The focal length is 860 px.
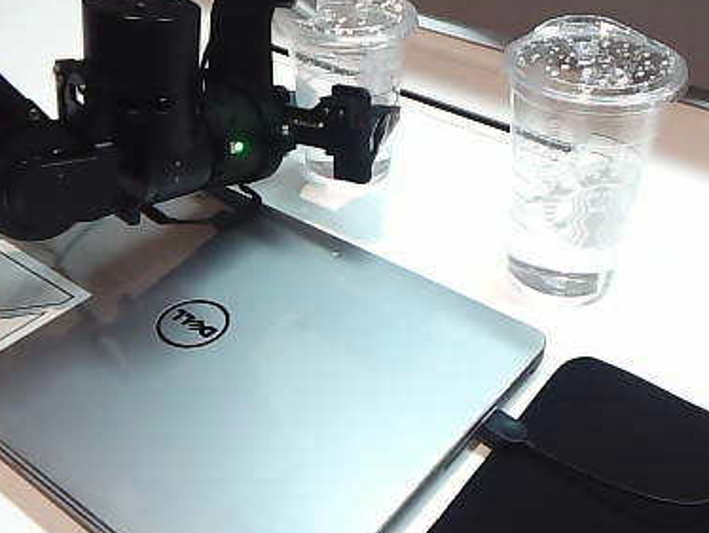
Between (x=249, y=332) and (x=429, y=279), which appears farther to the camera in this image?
(x=429, y=279)

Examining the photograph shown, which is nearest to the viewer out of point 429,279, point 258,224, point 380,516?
point 380,516

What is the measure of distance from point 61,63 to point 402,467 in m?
0.274

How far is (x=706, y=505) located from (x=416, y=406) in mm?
140

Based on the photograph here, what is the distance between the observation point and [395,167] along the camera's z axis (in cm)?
65.6

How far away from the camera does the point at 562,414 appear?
44.4 centimetres

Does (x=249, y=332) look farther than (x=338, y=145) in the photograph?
No

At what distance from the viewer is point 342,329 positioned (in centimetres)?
47.5

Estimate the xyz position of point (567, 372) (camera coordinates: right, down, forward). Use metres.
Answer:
(0.116, 0.058, 0.470)

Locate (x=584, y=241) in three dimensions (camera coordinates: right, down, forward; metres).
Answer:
(0.132, -0.014, 0.493)

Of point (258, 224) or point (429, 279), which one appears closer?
point (429, 279)

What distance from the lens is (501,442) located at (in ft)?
1.394

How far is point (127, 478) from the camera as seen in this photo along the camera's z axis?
1.296ft

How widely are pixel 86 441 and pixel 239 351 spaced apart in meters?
0.090

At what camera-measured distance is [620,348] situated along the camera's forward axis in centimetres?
49.4

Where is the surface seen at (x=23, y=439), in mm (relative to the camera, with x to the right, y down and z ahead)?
(-158, 82, 415)

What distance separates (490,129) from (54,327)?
0.386 metres

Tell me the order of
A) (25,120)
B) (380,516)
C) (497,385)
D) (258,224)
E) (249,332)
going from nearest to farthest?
(380,516) → (25,120) → (497,385) → (249,332) → (258,224)

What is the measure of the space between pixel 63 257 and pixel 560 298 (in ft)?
0.995

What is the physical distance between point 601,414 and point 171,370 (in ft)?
0.731

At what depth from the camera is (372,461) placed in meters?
0.403

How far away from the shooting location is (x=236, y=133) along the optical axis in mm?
503

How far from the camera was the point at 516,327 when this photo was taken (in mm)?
477
